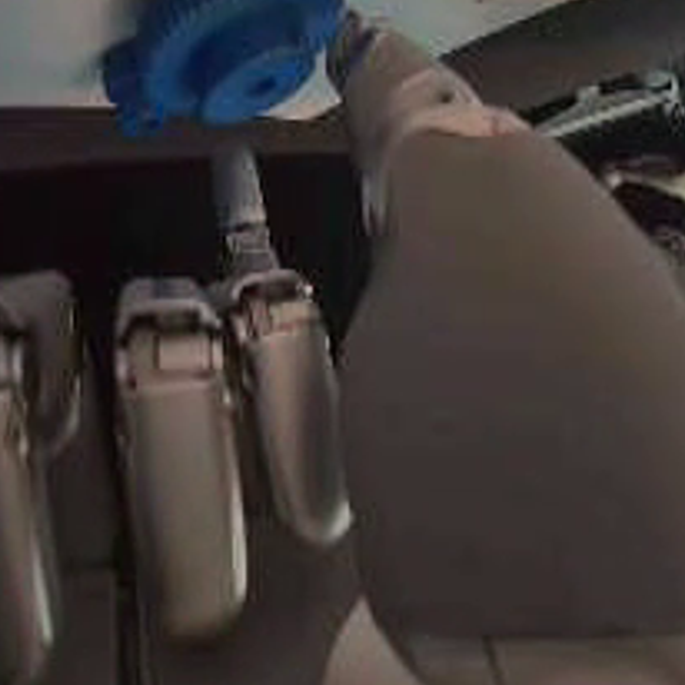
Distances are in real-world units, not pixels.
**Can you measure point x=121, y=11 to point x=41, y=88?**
Around 1.9 inches

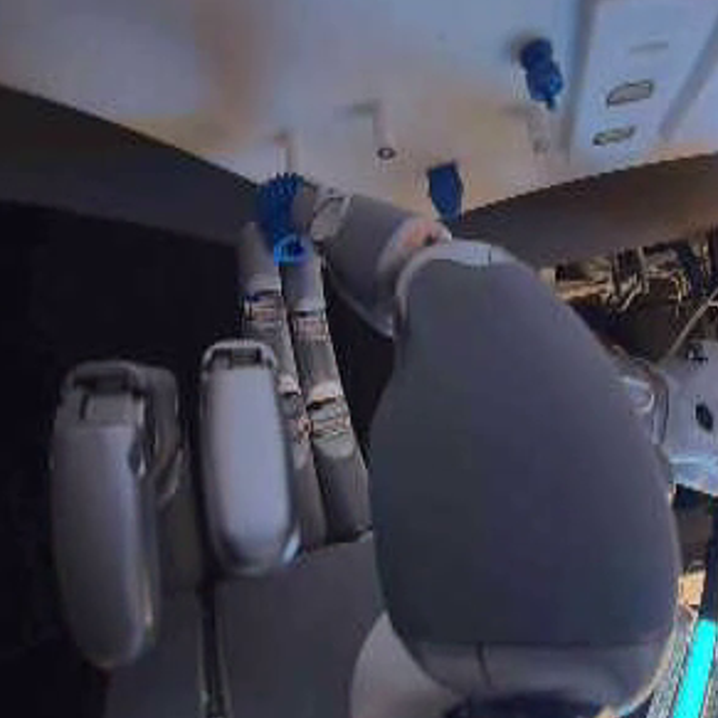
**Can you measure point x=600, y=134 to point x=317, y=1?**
Around 6.0 inches

